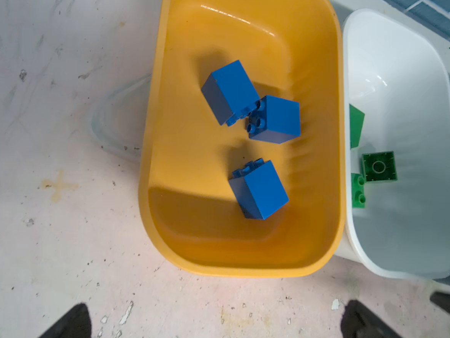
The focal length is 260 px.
Which way does the blue lego at x=256, y=186 have to go in the picture to reach the yellow tub at x=243, y=9? Up or down?
Answer: up
The yellow tub at x=243, y=9 stays where it is. Does the green block at x=379, y=164 need to move up or down in the image to get there?
Answer: up
In the camera image, which side of the gripper is the yellow tub at x=243, y=9 on: left or right?
Answer: right
Is the green block at x=379, y=164 currently to the left of your hand?
Answer: No
To get to the blue lego at x=256, y=186 in this view, which way must the green block at x=379, y=164 slide, left or right?
Answer: left
